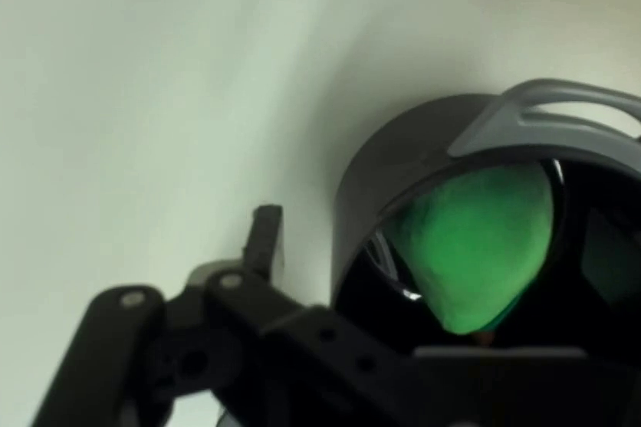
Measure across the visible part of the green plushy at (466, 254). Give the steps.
Real size ≈ 5.3 cm
Edges: (416, 285), (553, 203)
Size in pixels = √((553 − 416)² + (285 − 203)²) = 160 px
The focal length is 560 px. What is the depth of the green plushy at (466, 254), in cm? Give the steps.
Depth = focal length × real size ÷ size in pixels = 560 × 5.3 ÷ 160 = 18.6 cm
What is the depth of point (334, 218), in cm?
23.0
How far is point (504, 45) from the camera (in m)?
0.224
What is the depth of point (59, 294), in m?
0.247
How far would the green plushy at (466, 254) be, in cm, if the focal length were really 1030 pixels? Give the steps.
Depth = focal length × real size ÷ size in pixels = 1030 × 5.3 ÷ 160 = 34.1 cm
